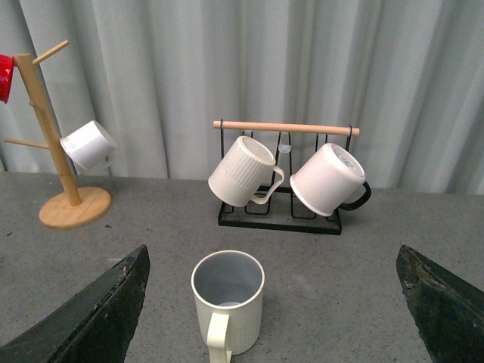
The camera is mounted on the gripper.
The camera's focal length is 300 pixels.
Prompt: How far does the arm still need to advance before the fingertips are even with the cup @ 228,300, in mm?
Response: 203 millimeters

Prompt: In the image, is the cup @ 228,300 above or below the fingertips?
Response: below

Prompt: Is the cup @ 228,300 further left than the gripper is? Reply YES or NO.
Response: YES

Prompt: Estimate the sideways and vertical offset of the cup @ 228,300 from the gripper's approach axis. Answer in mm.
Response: left by 28 millimeters, down by 276 millimeters

